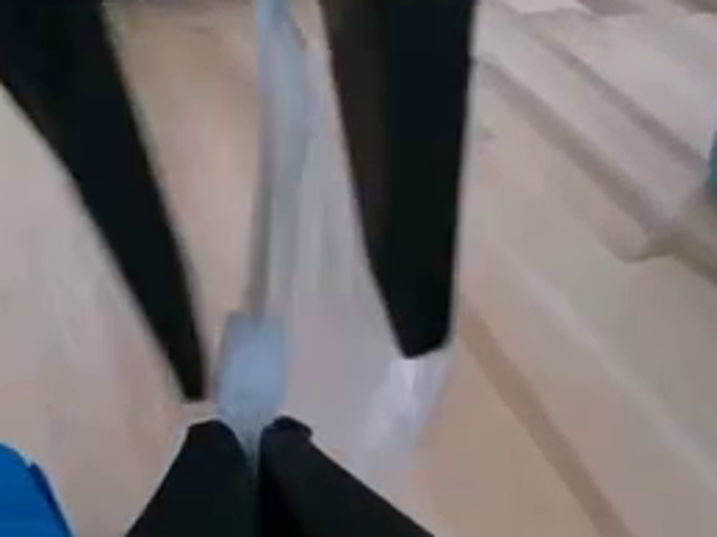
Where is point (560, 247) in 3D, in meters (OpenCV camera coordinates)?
(0.083, -0.008, 0.412)

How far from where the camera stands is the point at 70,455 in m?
0.291

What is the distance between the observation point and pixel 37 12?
0.108 metres

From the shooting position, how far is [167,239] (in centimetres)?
11.4

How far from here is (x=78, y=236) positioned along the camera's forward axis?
383 mm

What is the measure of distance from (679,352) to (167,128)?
0.257 meters

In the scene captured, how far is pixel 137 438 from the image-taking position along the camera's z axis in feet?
0.990

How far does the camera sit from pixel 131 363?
0.328 metres

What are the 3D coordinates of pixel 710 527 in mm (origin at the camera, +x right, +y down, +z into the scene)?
(108, 82, 307)

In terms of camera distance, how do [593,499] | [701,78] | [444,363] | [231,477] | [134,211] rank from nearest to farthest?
1. [231,477]
2. [134,211]
3. [593,499]
4. [444,363]
5. [701,78]

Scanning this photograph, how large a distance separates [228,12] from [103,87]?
0.479 metres

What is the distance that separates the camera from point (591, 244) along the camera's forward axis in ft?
1.365

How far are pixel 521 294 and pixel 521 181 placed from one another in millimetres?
82

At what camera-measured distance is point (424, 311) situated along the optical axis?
120mm

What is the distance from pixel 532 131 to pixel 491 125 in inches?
0.80

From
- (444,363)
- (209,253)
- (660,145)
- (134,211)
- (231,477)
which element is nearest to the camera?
(231,477)

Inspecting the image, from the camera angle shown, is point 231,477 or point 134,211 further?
point 134,211

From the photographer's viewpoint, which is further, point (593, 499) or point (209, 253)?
point (209, 253)

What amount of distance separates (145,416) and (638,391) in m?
0.178

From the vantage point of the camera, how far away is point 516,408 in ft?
1.103

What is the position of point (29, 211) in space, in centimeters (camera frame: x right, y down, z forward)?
(-15.0, -2.7, 39.3)

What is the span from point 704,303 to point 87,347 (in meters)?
0.246
